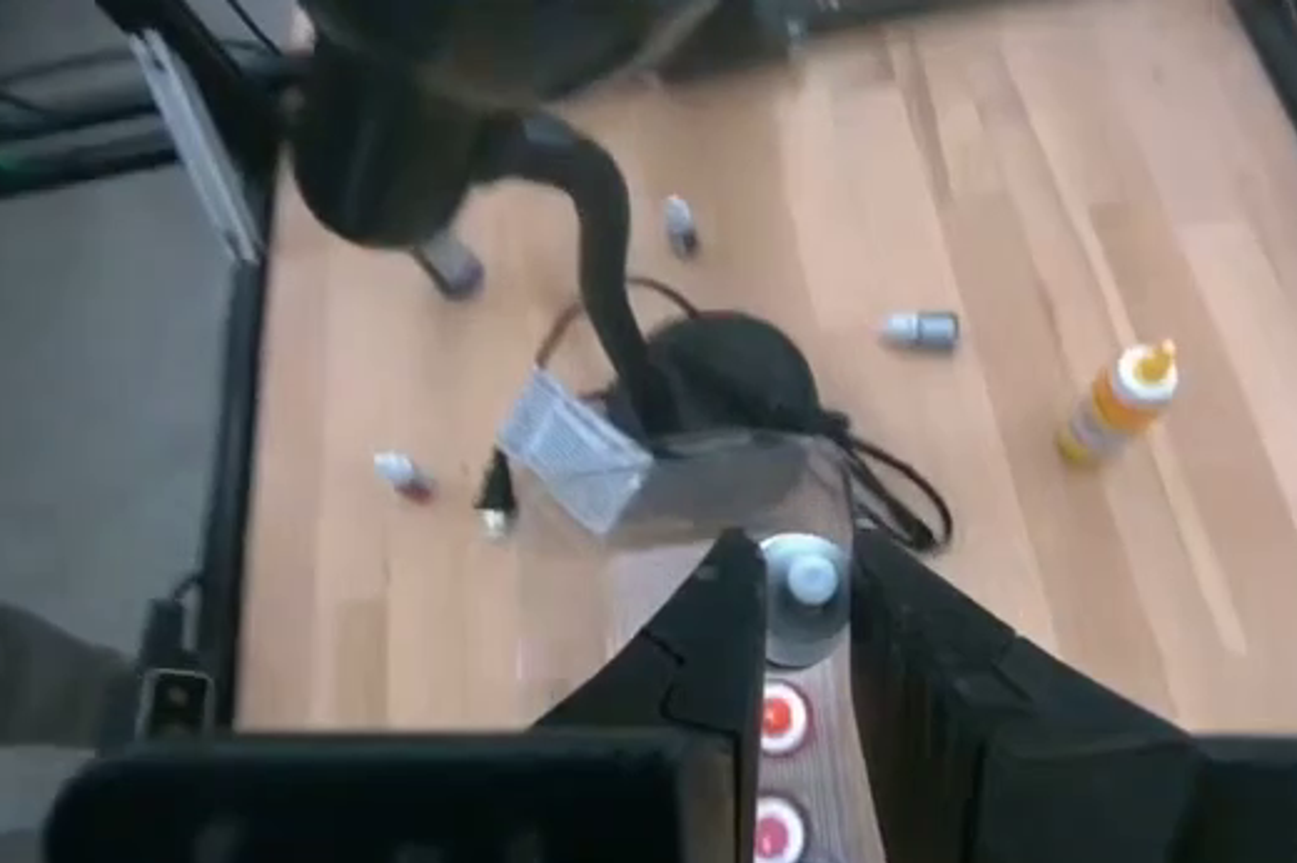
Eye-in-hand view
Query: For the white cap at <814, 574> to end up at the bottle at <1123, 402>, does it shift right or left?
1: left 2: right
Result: 2
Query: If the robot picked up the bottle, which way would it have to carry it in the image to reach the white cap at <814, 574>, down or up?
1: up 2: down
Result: 2
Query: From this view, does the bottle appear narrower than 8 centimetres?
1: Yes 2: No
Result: 1
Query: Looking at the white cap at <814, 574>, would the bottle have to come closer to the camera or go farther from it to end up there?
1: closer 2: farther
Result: 1
